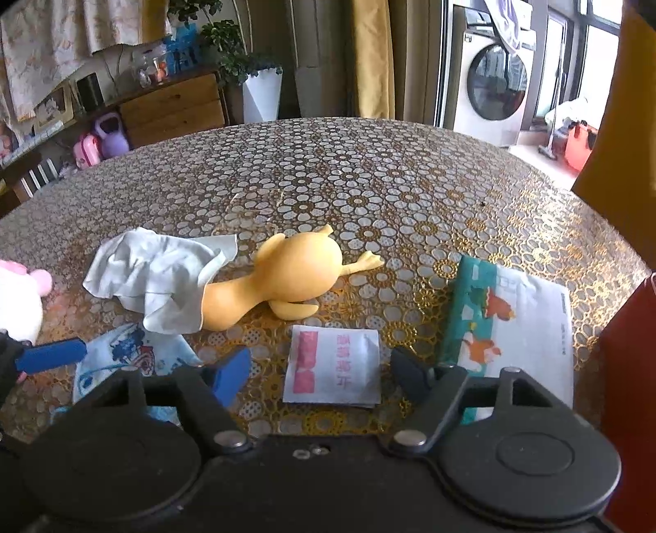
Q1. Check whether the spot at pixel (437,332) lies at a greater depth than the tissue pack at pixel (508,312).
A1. Yes

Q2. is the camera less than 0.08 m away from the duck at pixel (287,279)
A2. No

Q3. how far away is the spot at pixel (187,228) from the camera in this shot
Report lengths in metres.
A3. ~0.261 m

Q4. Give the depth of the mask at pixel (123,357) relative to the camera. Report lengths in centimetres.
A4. ~16.6 cm

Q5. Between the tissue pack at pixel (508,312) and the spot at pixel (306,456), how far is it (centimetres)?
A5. ~15.0 cm

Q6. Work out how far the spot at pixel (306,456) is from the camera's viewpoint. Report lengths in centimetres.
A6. ~5.2 cm

